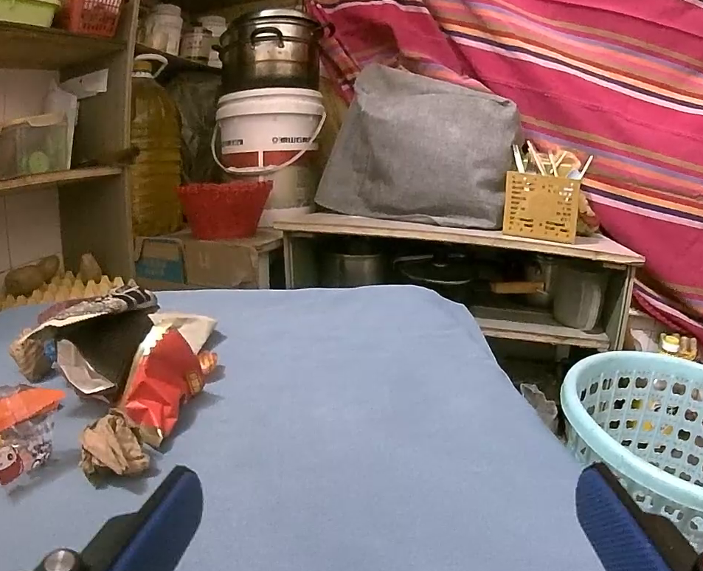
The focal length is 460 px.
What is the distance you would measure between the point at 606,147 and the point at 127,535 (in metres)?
1.264

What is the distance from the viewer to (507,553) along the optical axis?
7.59 inches

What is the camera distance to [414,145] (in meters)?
0.947

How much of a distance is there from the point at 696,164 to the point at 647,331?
1.761 feet

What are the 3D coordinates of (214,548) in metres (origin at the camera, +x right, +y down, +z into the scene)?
(-0.074, 0.134, 0.200)

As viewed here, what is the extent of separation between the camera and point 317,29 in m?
1.097

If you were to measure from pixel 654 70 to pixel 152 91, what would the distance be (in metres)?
1.338

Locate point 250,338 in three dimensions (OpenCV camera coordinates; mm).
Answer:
(-111, 57, 485)

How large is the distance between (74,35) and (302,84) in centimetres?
60.9

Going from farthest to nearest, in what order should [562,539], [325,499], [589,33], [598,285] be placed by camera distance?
[589,33], [598,285], [325,499], [562,539]

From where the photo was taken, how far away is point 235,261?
890mm

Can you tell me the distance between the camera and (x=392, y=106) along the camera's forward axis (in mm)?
962

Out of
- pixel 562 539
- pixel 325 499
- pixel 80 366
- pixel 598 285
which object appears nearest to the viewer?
pixel 562 539

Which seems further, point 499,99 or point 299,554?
point 499,99

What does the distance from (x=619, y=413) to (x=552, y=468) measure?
0.203m

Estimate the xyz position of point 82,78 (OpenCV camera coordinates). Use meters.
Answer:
(-0.649, -0.510, 0.869)

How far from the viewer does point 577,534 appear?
7.78 inches

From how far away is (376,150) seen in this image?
1000 mm

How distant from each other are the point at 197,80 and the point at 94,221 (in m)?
0.545

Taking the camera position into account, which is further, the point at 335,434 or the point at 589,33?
the point at 589,33

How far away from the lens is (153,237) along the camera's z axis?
0.964 meters

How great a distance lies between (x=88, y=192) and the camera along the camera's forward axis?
3.106 ft

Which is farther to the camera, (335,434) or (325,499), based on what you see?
(335,434)
